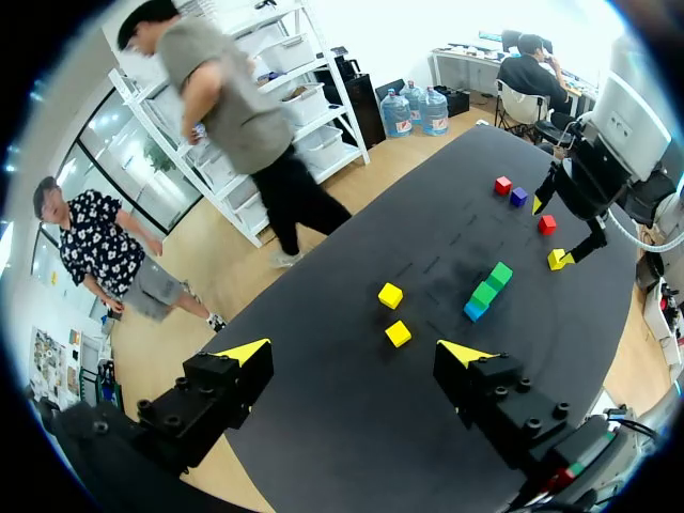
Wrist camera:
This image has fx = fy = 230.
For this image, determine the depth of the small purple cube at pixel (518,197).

0.38 m.

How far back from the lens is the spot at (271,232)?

1.59 m.

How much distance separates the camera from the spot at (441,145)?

1.60 m.

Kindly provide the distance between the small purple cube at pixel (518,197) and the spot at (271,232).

1.55 m.

